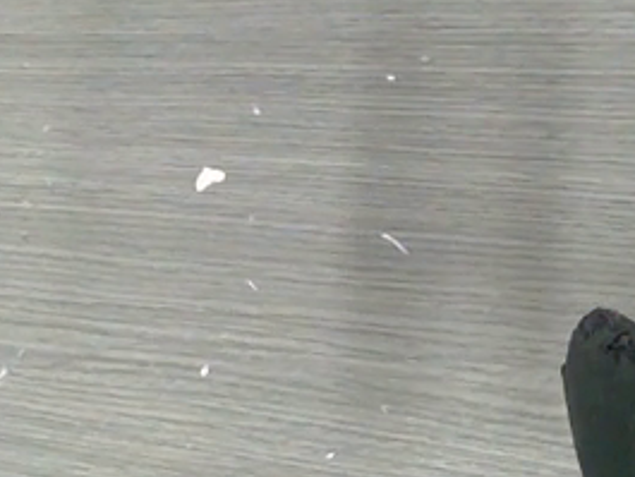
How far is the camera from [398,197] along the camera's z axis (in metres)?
0.322

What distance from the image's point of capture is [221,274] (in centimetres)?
34.0

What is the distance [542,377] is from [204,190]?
12.2cm

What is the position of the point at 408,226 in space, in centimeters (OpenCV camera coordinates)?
(2.8, -0.4, 32.1)

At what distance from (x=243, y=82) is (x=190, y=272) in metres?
0.065

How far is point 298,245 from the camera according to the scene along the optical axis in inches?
13.06

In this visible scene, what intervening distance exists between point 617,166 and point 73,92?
7.09 inches

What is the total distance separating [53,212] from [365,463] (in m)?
0.136

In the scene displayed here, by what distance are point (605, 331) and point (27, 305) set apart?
265 millimetres

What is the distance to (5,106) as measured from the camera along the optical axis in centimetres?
36.0

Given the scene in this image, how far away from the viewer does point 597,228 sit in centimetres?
30.5

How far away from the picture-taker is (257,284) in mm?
336

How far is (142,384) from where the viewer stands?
0.350 meters

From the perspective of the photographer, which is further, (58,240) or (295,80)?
(58,240)

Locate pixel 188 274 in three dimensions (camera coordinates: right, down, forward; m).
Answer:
(-0.043, 0.012, 0.343)

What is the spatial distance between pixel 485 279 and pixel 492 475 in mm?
59

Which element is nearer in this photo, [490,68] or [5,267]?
[490,68]

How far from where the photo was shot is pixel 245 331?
33.9 centimetres

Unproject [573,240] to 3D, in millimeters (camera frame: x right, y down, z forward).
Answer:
(75, 1, 307)

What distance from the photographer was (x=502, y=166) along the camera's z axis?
12.29 inches

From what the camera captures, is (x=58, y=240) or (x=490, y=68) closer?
(x=490, y=68)
